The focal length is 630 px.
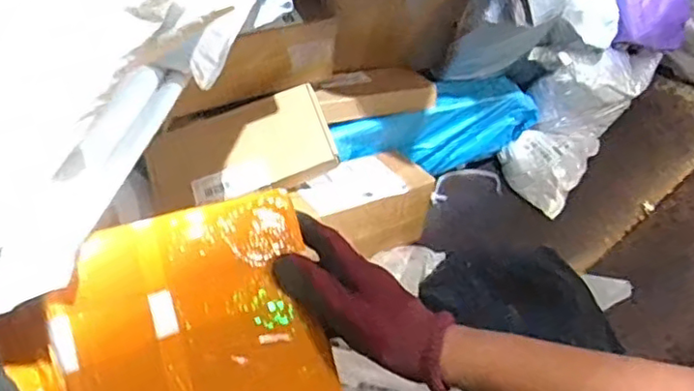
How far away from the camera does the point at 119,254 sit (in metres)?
0.40

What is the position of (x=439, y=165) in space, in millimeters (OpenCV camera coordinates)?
(125, -40, 841)

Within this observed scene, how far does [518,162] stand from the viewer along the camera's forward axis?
0.83m

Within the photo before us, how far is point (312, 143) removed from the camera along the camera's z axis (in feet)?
2.17

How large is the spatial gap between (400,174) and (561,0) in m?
0.28

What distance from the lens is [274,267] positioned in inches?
17.12

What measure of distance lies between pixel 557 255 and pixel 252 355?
1.460 ft

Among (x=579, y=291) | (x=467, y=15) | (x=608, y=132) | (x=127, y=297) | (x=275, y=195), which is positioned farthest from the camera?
(x=608, y=132)

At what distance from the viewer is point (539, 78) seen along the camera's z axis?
0.83 meters

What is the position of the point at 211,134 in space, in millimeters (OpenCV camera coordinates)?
(-143, -67, 687)

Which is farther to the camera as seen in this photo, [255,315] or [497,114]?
[497,114]

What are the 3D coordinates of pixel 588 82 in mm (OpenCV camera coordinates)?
(314, -146, 786)

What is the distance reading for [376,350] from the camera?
0.42 meters

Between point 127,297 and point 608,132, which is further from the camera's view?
point 608,132

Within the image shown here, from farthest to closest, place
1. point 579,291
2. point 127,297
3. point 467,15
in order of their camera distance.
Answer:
point 467,15, point 579,291, point 127,297

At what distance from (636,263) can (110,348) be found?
565mm

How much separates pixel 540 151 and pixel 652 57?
19.8 cm

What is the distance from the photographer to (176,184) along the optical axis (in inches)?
26.89

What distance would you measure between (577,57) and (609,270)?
26.7cm

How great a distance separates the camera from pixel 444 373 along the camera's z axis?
0.41 m

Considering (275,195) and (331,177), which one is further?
(331,177)

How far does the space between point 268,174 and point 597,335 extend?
0.37 meters

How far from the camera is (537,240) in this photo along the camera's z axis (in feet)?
2.54
